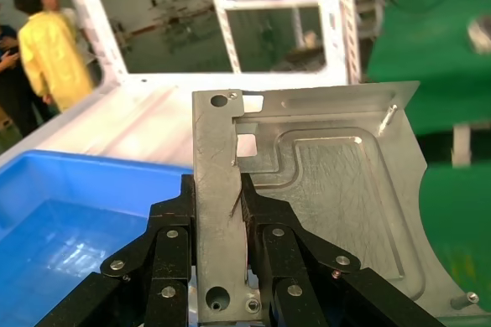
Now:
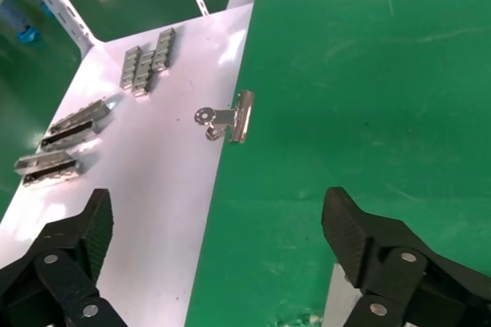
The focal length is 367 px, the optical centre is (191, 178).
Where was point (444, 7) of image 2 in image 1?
out of view
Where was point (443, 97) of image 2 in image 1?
out of view
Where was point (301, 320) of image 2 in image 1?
out of view
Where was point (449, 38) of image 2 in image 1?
out of view
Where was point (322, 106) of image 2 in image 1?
out of view
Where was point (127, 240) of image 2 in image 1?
out of view
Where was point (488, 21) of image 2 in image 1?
out of view
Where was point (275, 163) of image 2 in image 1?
out of view
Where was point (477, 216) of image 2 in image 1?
out of view
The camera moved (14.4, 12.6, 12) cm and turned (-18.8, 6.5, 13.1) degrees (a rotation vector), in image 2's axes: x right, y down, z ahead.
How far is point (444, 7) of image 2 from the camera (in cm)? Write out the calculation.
Match in image 1: out of view, so can't triangulate
Estimated depth ~ 37.8 cm
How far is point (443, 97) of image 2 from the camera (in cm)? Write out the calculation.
Match in image 1: out of view, so can't triangulate
Estimated depth ~ 32.6 cm
